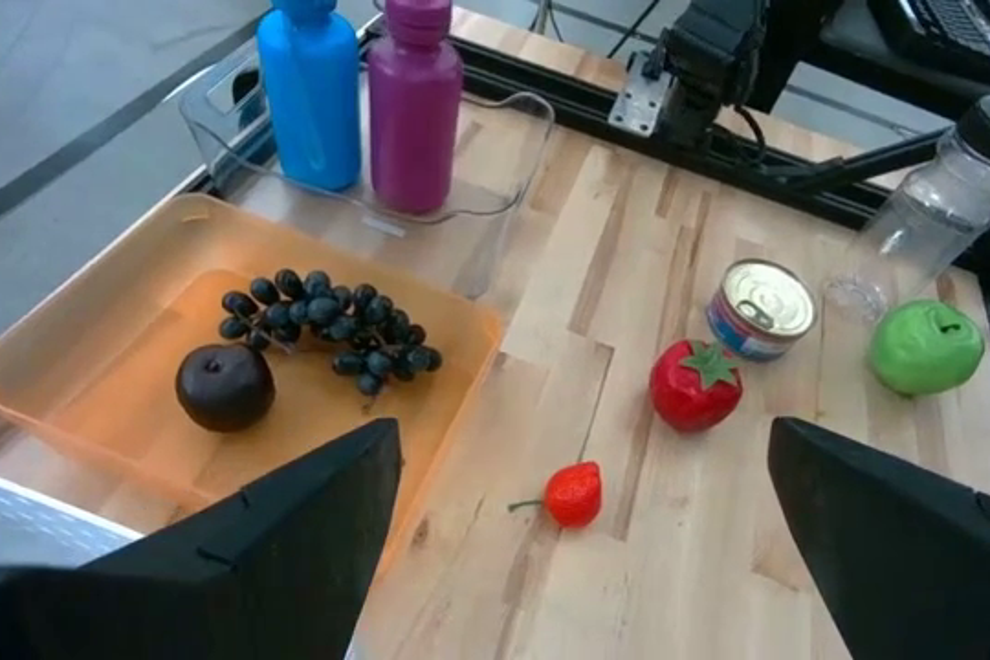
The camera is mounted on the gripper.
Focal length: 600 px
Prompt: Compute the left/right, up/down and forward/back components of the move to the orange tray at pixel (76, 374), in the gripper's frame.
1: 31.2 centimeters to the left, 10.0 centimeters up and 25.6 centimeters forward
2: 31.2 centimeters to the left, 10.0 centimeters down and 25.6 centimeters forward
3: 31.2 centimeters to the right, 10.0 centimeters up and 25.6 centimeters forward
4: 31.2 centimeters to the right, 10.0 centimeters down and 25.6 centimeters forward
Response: 2: 31.2 centimeters to the left, 10.0 centimeters down and 25.6 centimeters forward

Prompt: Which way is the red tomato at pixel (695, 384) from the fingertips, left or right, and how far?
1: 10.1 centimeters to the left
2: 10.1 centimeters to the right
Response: 2: 10.1 centimeters to the right

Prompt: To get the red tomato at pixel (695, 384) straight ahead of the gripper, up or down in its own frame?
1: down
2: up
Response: 1: down

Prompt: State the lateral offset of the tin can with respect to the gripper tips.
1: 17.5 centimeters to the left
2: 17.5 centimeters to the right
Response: 2: 17.5 centimeters to the right

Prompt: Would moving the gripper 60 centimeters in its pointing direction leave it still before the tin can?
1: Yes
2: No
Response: 2: No

